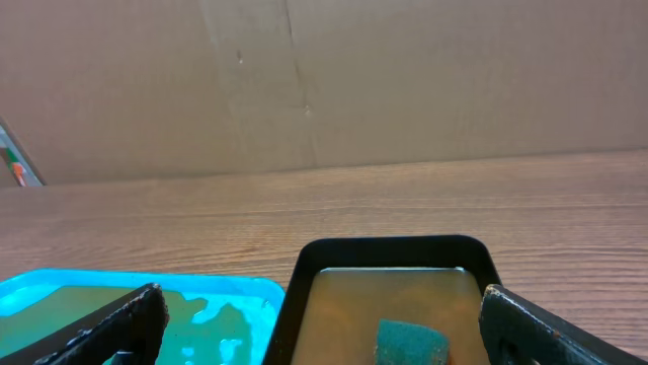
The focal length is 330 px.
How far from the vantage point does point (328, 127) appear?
24.19 inches

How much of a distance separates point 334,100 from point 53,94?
634 mm

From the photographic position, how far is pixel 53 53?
670mm

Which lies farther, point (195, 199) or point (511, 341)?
point (195, 199)

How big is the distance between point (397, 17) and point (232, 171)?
1.436 feet

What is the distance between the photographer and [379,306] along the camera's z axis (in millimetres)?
319

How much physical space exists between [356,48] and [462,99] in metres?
0.194

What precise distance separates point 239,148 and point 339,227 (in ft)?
1.047

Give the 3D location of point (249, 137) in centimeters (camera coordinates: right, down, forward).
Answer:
(-14.3, -8.8, 65.9)

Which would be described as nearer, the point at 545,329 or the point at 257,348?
the point at 545,329

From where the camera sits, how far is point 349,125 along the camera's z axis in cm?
60.4

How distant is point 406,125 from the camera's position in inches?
22.93

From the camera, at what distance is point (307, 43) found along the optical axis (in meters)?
0.550

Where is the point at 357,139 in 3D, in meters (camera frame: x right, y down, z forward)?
(0.069, -0.078, 0.614)

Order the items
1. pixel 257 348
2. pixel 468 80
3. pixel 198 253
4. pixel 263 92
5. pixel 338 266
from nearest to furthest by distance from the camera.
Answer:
pixel 257 348, pixel 338 266, pixel 198 253, pixel 468 80, pixel 263 92

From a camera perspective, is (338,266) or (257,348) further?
(338,266)

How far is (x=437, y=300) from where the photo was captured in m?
0.313

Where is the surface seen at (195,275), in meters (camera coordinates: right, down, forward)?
(-0.148, 0.111, 0.388)

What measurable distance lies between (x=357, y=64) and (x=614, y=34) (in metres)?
0.362

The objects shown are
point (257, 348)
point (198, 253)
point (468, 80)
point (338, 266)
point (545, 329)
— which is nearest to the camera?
point (545, 329)

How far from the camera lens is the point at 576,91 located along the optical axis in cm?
50.2

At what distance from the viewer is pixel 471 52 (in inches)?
19.93

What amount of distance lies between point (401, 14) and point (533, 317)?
52.3 cm
